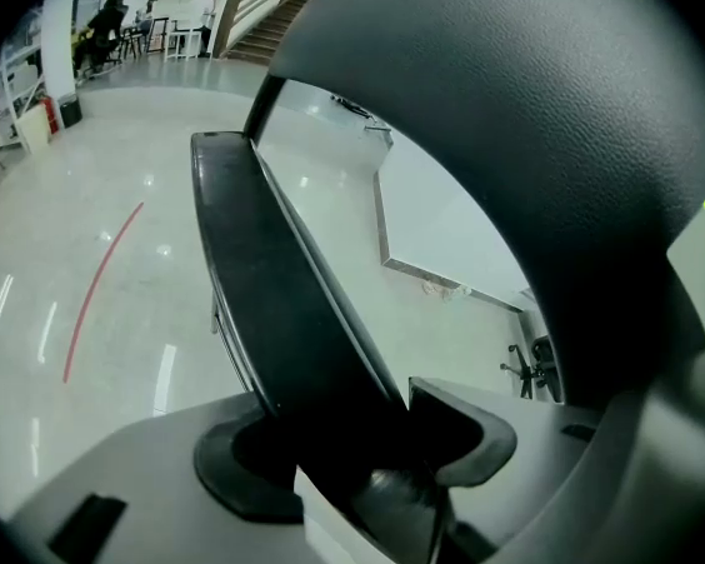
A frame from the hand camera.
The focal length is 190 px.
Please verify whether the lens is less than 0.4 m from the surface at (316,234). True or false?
False.
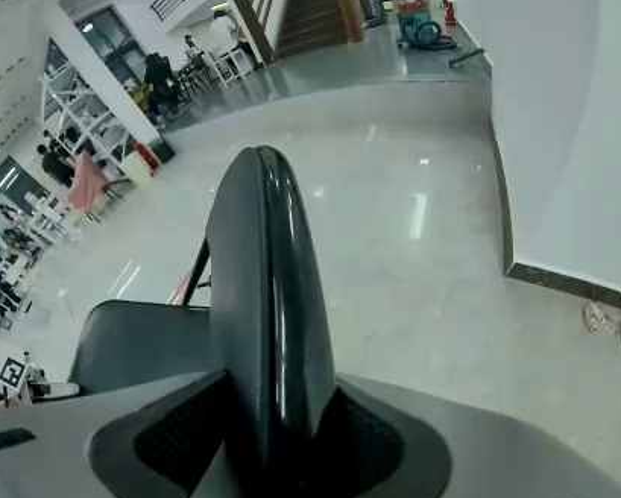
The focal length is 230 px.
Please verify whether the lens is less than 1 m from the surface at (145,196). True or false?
False.
